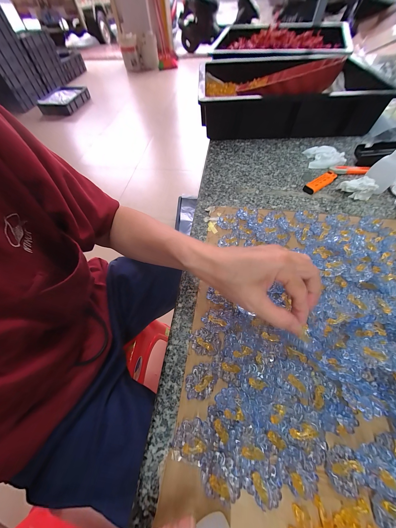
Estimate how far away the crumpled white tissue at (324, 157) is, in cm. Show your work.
Opposite edges: (307, 158), (344, 152)
Physical size ≈ 8.5 cm
Size in the image = √((344 − 307)² + (158 − 152)²) = 37 px
Focal length ≈ 190 px
Distance = focal length × physical size ÷ size in the image = 190 × 8.5 ÷ 37 = 43.6 cm
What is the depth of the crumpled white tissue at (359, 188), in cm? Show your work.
Opposite edges: (335, 188), (378, 188)
Physical size ≈ 8.1 cm
Size in the image = 378 − 335 = 43 px
Distance = focal length × physical size ÷ size in the image = 190 × 8.1 ÷ 43 = 35.8 cm
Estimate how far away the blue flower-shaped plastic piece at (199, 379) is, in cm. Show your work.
Opposite edges: (201, 362), (201, 400)
Physical size ≈ 4.2 cm
Size in the image = 400 − 362 = 38 px
Distance = focal length × physical size ÷ size in the image = 190 × 4.2 ÷ 38 = 21.0 cm
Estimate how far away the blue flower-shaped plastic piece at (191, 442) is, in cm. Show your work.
Opposite edges: (198, 418), (198, 467)
Physical size ≈ 4.7 cm
Size in the image = 467 − 418 = 49 px
Distance = focal length × physical size ÷ size in the image = 190 × 4.7 ÷ 49 = 18.2 cm
